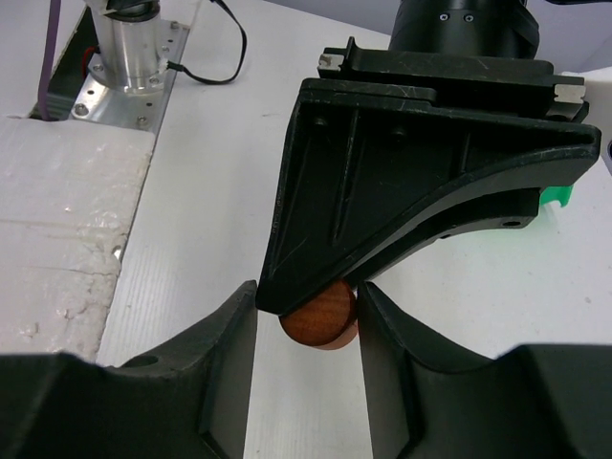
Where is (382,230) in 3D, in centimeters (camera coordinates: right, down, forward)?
(2.4, -0.2, 13.4)

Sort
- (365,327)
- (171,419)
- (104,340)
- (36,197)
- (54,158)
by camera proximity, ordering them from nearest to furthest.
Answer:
1. (171,419)
2. (365,327)
3. (104,340)
4. (36,197)
5. (54,158)

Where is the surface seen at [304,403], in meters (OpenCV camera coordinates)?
(-0.008, 0.136, 0.305)

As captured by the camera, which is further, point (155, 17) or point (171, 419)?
point (155, 17)

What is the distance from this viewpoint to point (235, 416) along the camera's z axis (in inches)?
3.20

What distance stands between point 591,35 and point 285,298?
818 mm

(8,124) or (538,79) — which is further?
(8,124)

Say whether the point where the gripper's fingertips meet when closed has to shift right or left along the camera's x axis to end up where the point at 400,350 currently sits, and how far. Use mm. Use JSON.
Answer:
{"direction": "right", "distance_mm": 20}

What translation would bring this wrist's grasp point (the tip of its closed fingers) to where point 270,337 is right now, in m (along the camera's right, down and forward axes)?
(-0.036, 0.070, 0.175)

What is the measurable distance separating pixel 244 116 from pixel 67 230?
9.02 inches

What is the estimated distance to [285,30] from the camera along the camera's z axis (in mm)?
567

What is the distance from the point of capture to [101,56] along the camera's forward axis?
1.335 feet

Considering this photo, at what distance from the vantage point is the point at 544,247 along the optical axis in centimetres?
49.1

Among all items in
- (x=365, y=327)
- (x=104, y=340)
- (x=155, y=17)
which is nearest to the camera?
(x=365, y=327)

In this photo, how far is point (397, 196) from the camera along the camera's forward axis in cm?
13.4

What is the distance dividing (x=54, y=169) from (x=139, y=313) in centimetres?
16.4

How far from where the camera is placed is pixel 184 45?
0.485 metres

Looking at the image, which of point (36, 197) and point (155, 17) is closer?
point (36, 197)

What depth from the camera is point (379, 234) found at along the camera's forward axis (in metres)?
0.134

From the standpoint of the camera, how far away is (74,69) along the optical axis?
16.29 inches

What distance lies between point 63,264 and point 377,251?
0.285m

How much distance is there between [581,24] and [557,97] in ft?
2.371

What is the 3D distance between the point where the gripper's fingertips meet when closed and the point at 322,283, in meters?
0.013

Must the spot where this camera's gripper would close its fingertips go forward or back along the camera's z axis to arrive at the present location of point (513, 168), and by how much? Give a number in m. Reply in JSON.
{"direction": "back", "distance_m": 0.029}

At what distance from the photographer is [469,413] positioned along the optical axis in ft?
0.148

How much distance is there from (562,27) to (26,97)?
0.806 metres

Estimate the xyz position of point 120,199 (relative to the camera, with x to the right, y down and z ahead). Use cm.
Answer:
(-18.1, -3.4, 35.0)
